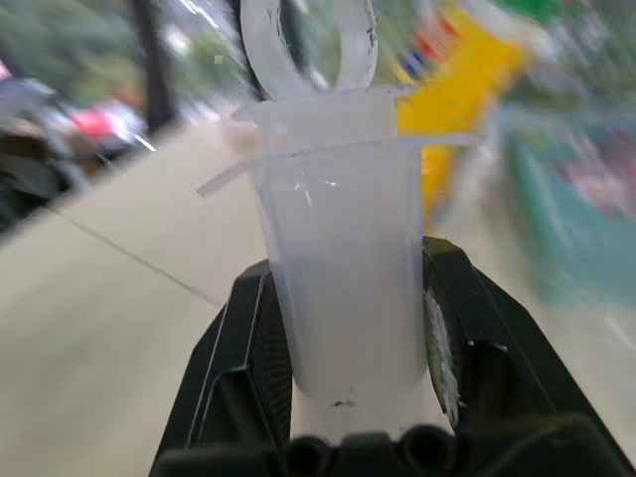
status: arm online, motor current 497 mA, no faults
Operator: Please tell me the depth of the point at (264, 343) as seen from the camera. Reply in plain English.
Robot: Its depth is about 70 mm.
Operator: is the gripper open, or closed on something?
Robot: it's closed around a cloudy white plastic object.
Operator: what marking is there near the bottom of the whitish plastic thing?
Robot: there's a small dark smudge on it.
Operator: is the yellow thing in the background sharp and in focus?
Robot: no, it's blurry.
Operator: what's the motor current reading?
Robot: the motor current is 497 mA.
Operator: What's the depth to the point at (356, 294)? Reply in plain English.
Robot: Looks like 79 mm.
Operator: Say the depth of the spot @ (344, 268). Reply in plain English.
Robot: 78 mm, roughly.
